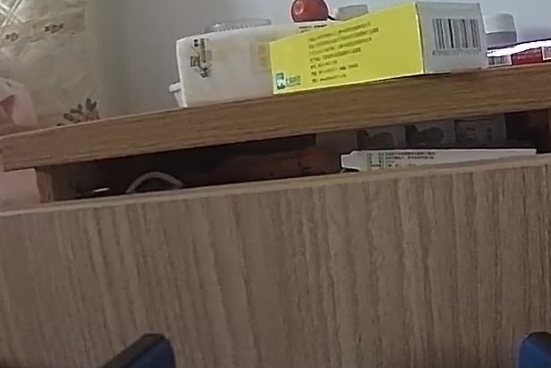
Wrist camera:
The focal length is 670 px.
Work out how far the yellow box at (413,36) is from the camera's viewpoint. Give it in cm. 35.0
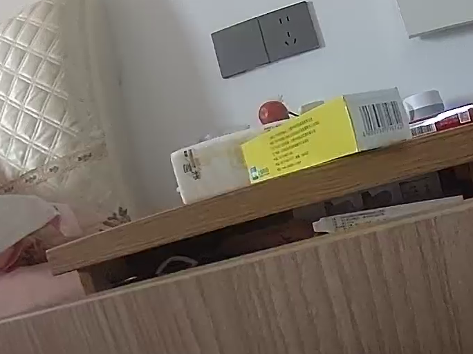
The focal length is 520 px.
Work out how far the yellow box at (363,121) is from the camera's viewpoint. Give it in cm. 33.2
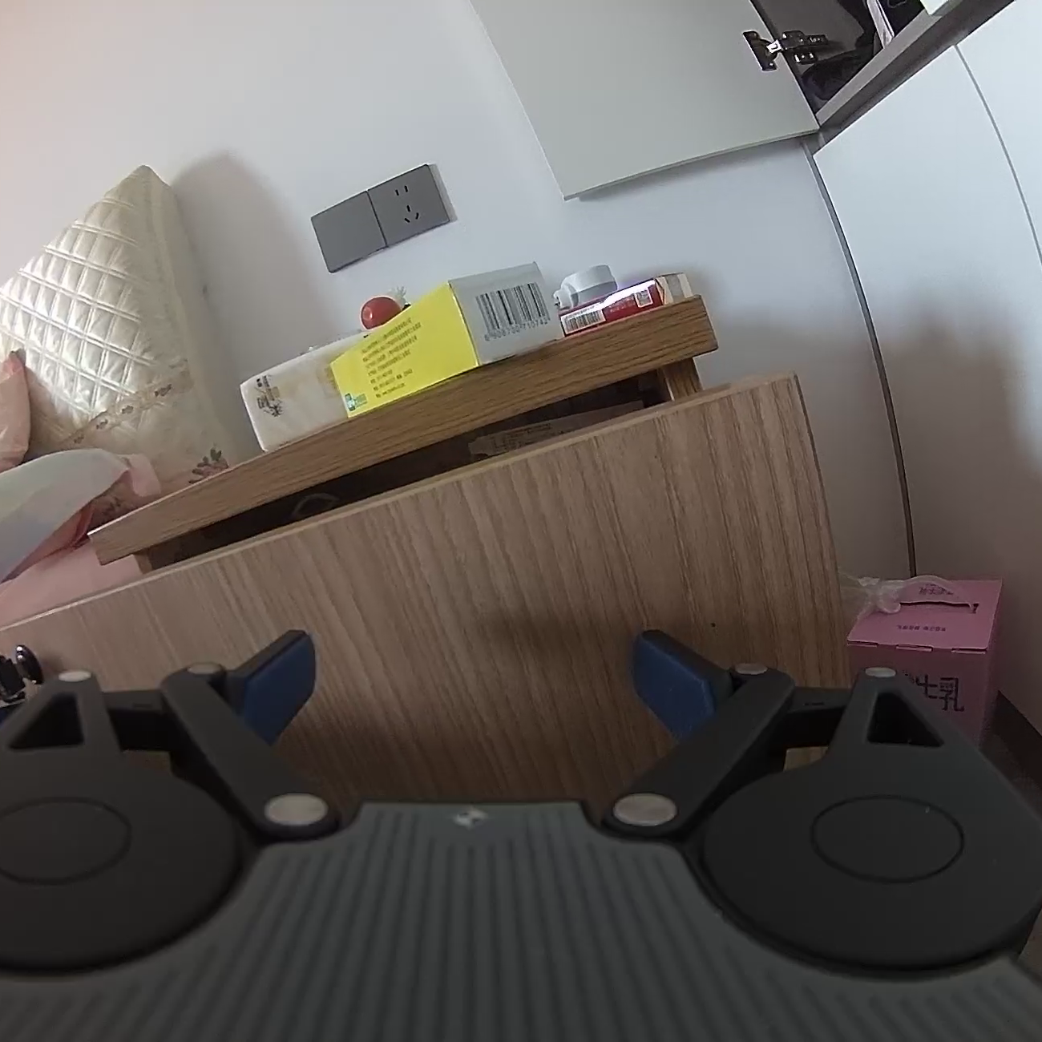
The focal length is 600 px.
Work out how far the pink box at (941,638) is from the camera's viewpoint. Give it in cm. 40.1
